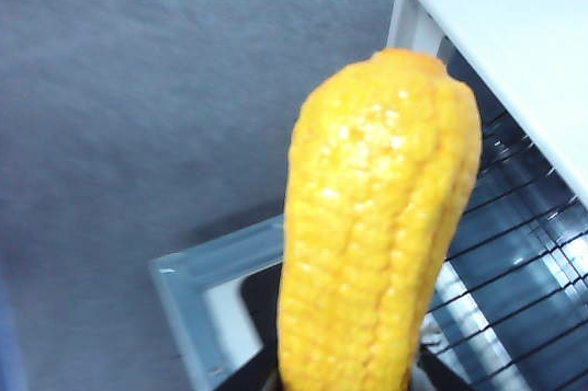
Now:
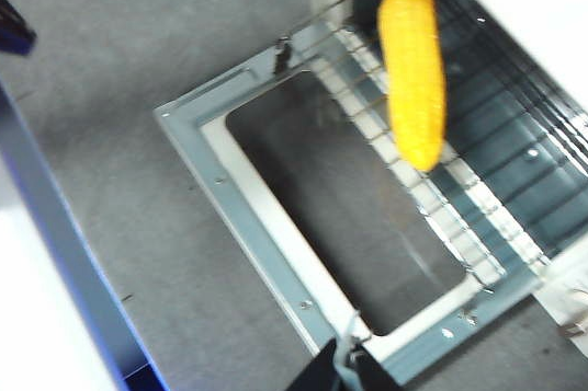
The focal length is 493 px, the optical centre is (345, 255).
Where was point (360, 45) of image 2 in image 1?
hidden
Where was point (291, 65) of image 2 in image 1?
hidden
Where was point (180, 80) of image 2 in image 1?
[190, 217]
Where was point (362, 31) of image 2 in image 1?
hidden
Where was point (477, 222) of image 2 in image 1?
out of view
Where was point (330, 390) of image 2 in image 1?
on the gripper
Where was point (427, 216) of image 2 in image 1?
out of view
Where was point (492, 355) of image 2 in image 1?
out of view
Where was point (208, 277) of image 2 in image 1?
out of view
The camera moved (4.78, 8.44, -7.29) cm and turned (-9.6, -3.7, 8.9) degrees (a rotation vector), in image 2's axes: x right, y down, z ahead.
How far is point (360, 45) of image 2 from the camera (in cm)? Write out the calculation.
Match in image 1: hidden, so can't triangulate
Estimated depth ≈ 40.2 cm
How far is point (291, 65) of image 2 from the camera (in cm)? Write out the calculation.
Match in image 1: hidden, so can't triangulate
Estimated depth ≈ 41.5 cm
